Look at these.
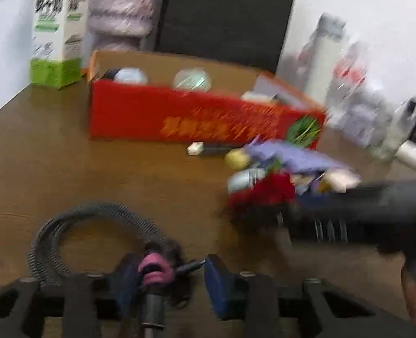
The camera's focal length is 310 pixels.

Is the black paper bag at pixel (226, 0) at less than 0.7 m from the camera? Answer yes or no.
Yes

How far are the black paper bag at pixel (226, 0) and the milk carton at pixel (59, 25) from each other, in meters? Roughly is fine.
About 0.31 m

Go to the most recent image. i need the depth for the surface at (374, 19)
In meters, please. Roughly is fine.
About 0.69 m

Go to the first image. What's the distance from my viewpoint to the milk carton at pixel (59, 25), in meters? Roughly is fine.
About 0.41 m

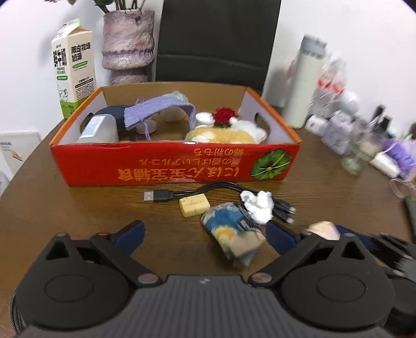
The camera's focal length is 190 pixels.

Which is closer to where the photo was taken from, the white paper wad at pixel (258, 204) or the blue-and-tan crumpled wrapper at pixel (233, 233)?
The blue-and-tan crumpled wrapper

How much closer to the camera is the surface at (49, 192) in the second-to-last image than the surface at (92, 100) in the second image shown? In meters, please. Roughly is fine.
0.06 m

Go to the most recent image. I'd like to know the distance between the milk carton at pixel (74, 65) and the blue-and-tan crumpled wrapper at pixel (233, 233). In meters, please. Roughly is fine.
About 0.41 m

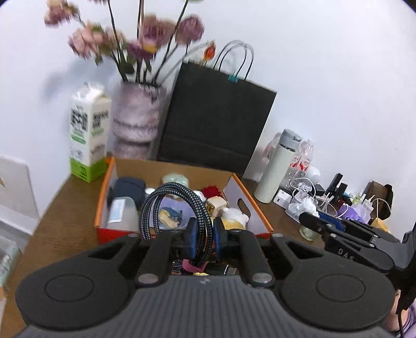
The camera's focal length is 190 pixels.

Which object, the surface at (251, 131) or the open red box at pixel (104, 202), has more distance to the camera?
The surface at (251, 131)

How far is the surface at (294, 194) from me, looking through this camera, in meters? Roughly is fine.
About 0.69 m

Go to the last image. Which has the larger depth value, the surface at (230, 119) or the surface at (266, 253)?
The surface at (230, 119)

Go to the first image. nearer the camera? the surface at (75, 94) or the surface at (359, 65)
The surface at (75, 94)

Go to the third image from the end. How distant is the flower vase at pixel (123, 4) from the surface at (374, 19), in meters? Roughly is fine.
About 0.66 m

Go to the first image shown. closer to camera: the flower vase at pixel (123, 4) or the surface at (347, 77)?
The flower vase at pixel (123, 4)

